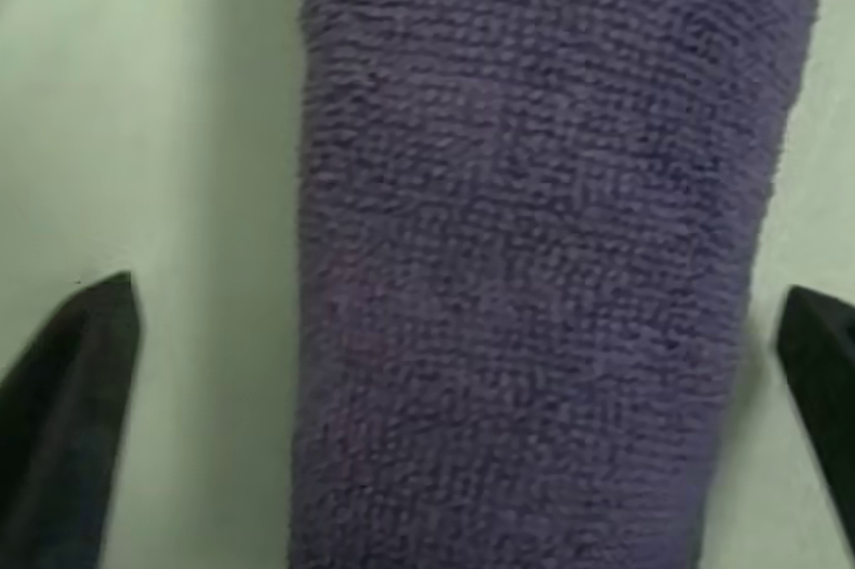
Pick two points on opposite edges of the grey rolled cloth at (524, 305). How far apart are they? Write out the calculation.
Physical span ≈ 4.4 cm
Opposite edges: (300, 301), (747, 310)
Span in the image = √((747 - 300)² + (310 - 301)²) = 447 px
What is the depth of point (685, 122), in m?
0.090
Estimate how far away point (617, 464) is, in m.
0.092
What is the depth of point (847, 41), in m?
0.131
